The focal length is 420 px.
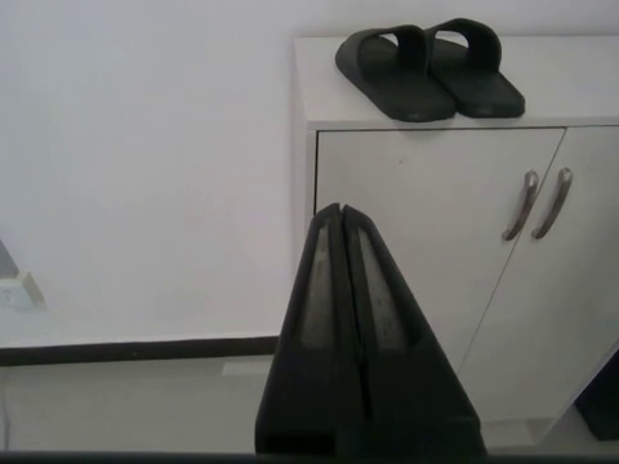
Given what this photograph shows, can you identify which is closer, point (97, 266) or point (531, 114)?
point (531, 114)

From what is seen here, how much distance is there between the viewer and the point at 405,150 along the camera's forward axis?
0.399 m

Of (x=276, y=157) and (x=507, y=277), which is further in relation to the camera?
(x=276, y=157)

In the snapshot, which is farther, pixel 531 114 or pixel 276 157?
pixel 276 157

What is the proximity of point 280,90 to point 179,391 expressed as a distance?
70.8 centimetres

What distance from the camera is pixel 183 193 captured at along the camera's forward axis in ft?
2.412

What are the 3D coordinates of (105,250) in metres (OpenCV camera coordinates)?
(-0.390, 0.035, 0.798)

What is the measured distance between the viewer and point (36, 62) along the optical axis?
0.587m

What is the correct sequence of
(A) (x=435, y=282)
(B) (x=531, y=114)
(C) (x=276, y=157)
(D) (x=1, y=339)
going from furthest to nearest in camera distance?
(D) (x=1, y=339), (C) (x=276, y=157), (A) (x=435, y=282), (B) (x=531, y=114)

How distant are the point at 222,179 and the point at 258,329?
1.346 feet

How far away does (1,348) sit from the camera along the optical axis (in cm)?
94.5

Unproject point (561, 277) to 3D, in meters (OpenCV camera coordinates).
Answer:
(0.327, 0.059, 0.545)

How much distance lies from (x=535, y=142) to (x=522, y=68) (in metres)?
0.151

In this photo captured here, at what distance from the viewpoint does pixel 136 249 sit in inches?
31.60

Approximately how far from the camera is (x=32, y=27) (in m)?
0.563

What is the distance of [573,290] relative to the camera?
1.848 feet

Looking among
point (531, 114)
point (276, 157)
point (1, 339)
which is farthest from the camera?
point (1, 339)

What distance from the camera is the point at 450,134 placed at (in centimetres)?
39.5

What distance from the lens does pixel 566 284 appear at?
555 millimetres

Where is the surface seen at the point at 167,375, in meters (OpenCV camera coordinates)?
(-0.335, 0.337, 0.981)

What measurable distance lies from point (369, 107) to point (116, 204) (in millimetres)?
528

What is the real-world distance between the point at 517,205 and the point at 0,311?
0.992 m

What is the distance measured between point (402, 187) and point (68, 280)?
0.722 meters
